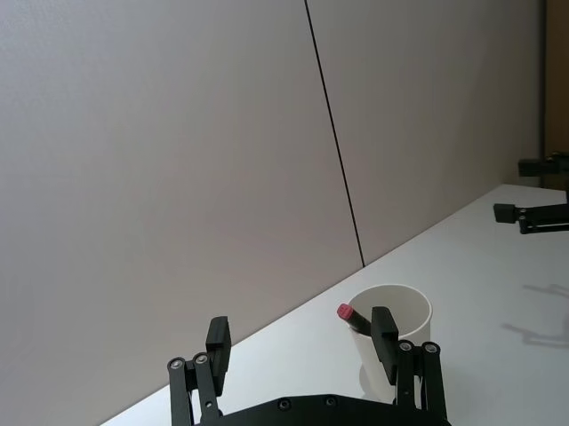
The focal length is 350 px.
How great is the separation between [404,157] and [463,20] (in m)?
0.270

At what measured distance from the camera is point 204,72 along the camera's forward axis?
1.459ft

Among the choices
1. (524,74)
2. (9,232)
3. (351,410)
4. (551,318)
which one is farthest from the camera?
(524,74)

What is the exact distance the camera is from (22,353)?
40.5cm

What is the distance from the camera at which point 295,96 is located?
0.514 metres

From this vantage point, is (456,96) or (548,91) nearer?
(456,96)

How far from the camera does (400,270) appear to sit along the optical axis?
602 mm

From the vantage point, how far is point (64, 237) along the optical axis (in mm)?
404

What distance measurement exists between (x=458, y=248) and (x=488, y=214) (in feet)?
0.460

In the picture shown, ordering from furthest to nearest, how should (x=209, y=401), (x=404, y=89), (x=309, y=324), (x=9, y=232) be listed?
(x=404, y=89) > (x=309, y=324) > (x=9, y=232) > (x=209, y=401)

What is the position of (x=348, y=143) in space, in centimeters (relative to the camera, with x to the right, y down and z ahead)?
(10.4, -10.7, 57.7)

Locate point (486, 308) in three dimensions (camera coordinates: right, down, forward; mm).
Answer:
(272, 136, 471)

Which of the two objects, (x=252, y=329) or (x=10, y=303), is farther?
(x=252, y=329)

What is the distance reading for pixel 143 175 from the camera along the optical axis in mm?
434

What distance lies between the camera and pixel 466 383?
1.241 ft

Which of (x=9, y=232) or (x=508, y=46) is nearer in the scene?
(x=9, y=232)

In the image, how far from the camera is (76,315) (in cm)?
42.7

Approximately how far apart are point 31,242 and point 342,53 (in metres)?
0.486

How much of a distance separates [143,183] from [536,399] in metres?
0.489

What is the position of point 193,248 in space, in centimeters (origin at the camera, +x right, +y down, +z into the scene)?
(-12.8, 5.5, 48.4)

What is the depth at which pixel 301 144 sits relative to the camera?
53.5cm

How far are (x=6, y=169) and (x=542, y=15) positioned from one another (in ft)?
3.188

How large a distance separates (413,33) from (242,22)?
30.7 cm
